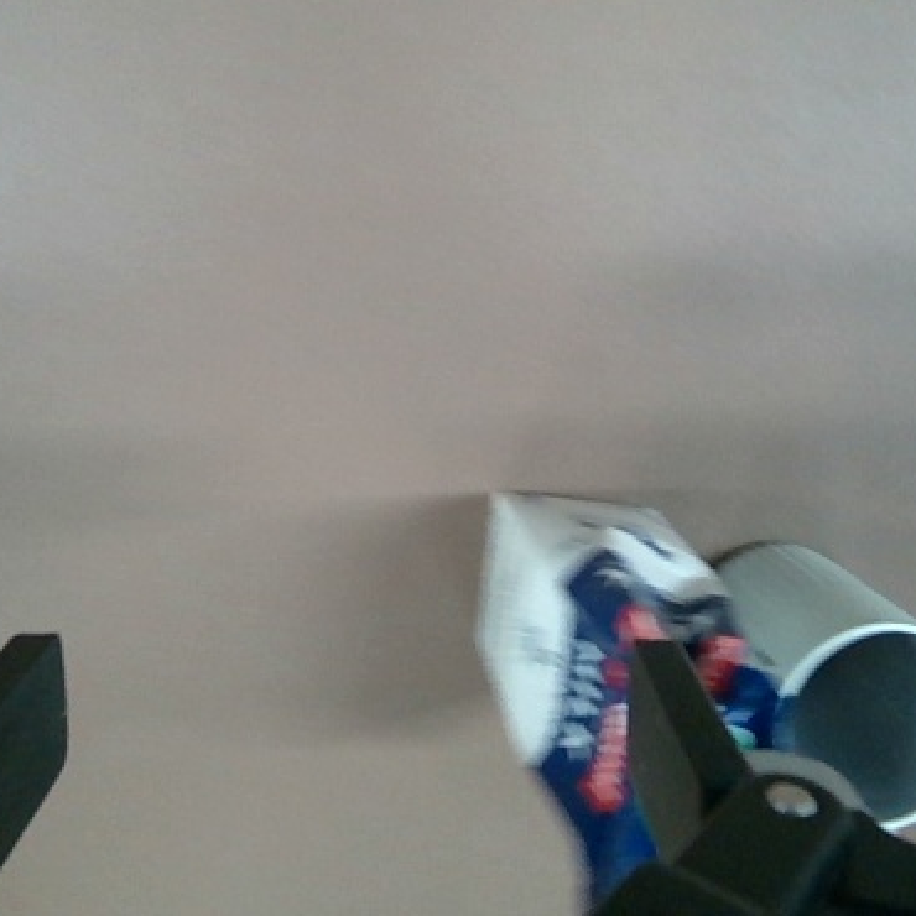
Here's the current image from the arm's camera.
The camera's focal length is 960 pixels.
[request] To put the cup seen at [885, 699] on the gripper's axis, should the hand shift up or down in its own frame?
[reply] down
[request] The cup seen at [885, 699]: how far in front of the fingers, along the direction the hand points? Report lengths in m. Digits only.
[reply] 0.228
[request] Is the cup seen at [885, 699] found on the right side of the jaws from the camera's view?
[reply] yes
